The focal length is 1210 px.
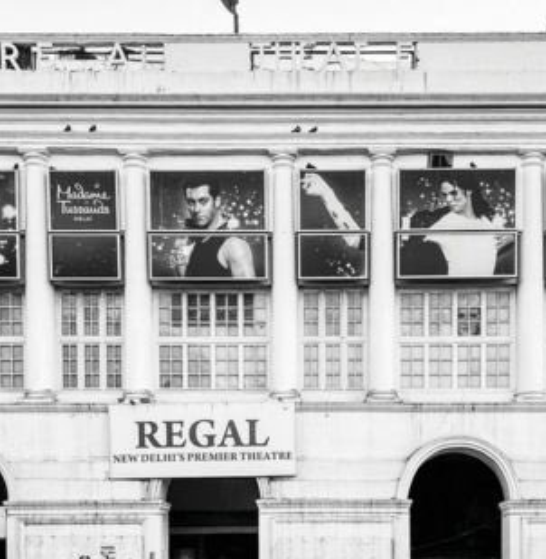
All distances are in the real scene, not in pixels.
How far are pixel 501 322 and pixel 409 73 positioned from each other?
6.63 metres

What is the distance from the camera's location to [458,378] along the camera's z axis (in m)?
30.6

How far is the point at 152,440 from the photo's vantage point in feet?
95.8

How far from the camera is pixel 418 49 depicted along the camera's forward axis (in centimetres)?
3074

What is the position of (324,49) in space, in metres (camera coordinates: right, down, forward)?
(1.28, -5.72, 30.71)

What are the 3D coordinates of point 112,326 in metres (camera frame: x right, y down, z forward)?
(-4.01, 1.18, 30.27)

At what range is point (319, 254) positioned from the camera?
30.1 m

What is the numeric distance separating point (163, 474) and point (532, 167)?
11.9 m

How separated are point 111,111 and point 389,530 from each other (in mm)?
12357

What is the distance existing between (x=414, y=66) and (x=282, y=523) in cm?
1181

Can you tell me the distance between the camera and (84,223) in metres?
29.8

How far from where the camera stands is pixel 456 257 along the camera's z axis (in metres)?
30.2

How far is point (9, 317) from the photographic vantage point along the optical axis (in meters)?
30.2

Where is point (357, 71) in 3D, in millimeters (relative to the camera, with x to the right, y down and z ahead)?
(2069, -5127, 30419)

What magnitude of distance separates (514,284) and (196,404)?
27.8 ft

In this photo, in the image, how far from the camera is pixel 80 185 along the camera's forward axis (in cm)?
2990

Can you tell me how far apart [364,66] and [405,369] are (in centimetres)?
766

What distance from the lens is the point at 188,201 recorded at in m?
30.1
